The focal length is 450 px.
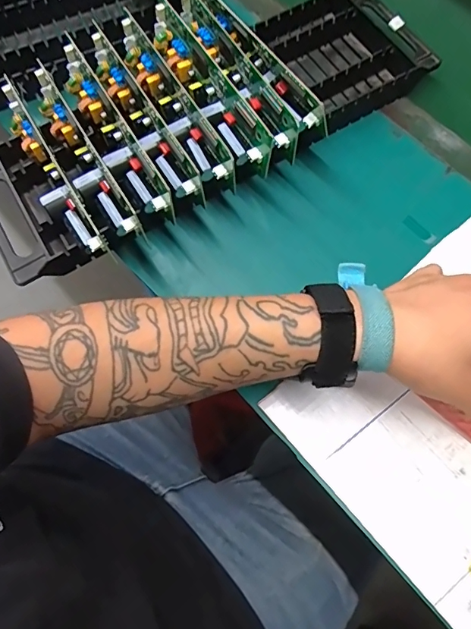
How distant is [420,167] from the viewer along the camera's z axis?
44.4cm

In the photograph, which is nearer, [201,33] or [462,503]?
[462,503]

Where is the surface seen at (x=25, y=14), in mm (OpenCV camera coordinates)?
(-236, -336, 492)

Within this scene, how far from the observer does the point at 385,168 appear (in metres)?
0.45

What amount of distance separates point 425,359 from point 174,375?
0.15 m

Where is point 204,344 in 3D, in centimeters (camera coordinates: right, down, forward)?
(-1.9, 1.8, 27.4)

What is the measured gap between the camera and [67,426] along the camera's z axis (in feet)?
0.94

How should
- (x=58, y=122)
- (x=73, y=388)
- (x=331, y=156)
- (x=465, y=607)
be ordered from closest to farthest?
(x=73, y=388), (x=465, y=607), (x=58, y=122), (x=331, y=156)

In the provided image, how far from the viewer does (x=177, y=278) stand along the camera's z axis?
1.353 ft

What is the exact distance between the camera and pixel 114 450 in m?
0.51

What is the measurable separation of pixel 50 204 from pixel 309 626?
1.560ft

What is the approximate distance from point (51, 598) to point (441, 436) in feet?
0.95

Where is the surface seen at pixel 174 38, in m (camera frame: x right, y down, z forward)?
(-0.059, -0.263, 0.420)

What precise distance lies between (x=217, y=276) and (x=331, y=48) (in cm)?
29.5

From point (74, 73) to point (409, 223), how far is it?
34.6 cm

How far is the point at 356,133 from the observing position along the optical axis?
456mm

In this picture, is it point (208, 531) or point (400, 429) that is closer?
point (400, 429)

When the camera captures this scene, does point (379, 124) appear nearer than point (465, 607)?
No

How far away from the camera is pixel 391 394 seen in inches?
14.34

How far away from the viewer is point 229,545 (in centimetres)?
46.0

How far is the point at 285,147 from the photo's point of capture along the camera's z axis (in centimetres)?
39.5

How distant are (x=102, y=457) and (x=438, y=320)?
14.84 inches

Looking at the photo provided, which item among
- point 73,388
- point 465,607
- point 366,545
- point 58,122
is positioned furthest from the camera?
point 366,545
